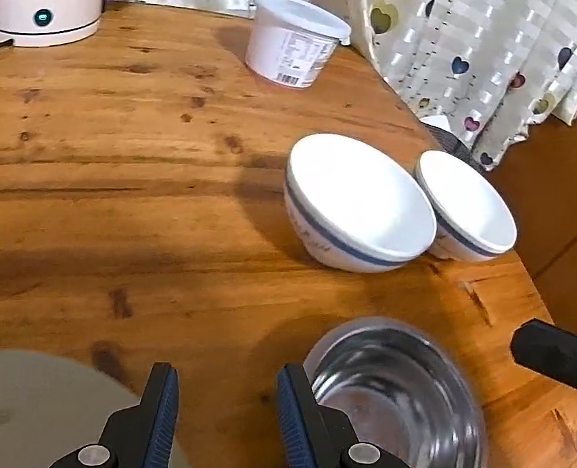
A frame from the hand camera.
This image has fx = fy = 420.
Question: Now find how far the surface at (195, 258) is from the surface at (521, 431).
A: 293 millimeters
B: 172 millimeters
C: 499 millimeters
D: 850 millimeters
Answer: A: 293 millimeters

Question: Tell me the distance between the camera and the surface at (44, 144).
A: 273 millimeters
B: 490 millimeters
Answer: A: 273 millimeters

Question: Compute the depth of the surface at (323, 115) in camera coordinates.
A: 459 millimeters
B: 106 millimeters
C: 954 millimeters
D: 221 millimeters
Answer: A: 459 millimeters

Question: From this vantage point, how far off is the surface at (494, 402)?
A: 178 millimeters
B: 283 millimeters
C: 721 millimeters
D: 452 millimeters
Answer: B: 283 millimeters

Question: Please tell me the depth of the surface at (195, 258) as seen from the camera.
A: 479 millimeters
B: 1608 millimeters
C: 261 millimeters
D: 877 millimeters
Answer: C: 261 millimeters

Question: Identify whichever of the surface at (310, 53) and the surface at (521, 431) lies farther from the camera.
A: the surface at (521, 431)
B: the surface at (310, 53)
Answer: B: the surface at (310, 53)

